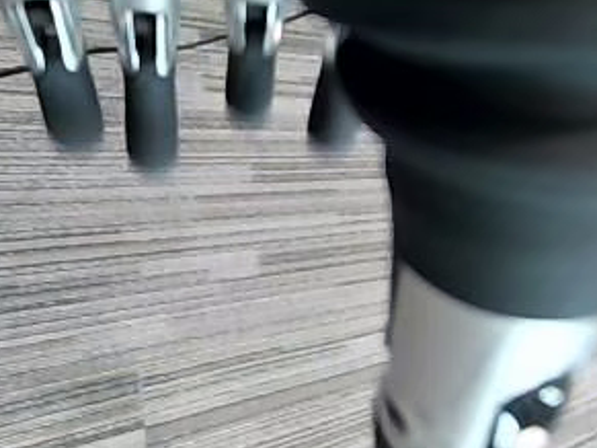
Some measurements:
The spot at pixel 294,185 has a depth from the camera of 85 centimetres.
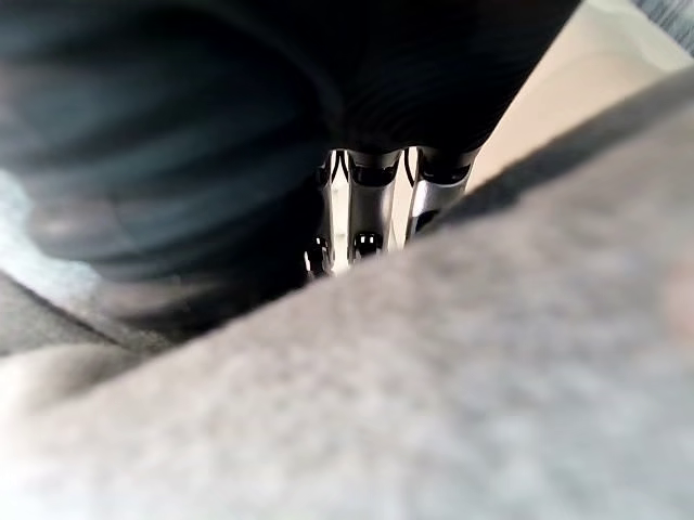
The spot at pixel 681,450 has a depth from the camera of 4 centimetres.
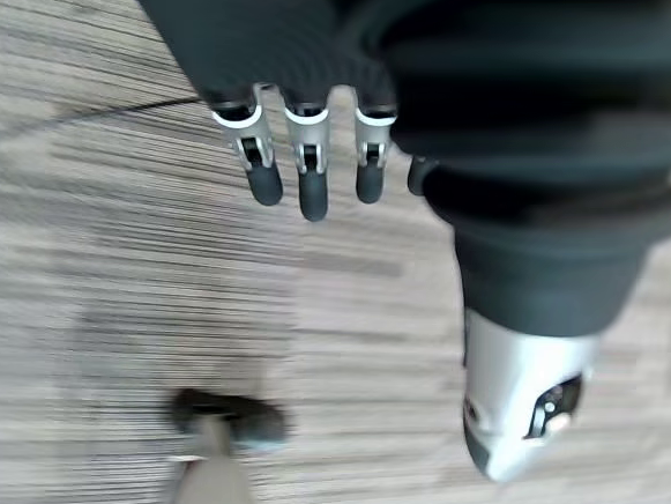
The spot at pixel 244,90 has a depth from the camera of 10 centimetres.
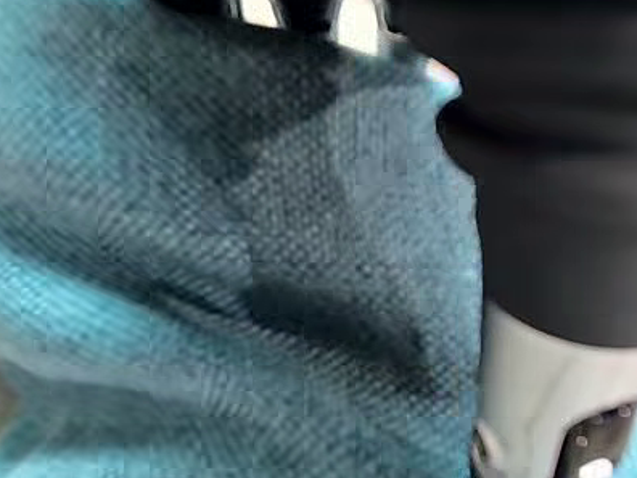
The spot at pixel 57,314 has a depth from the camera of 9 centimetres.
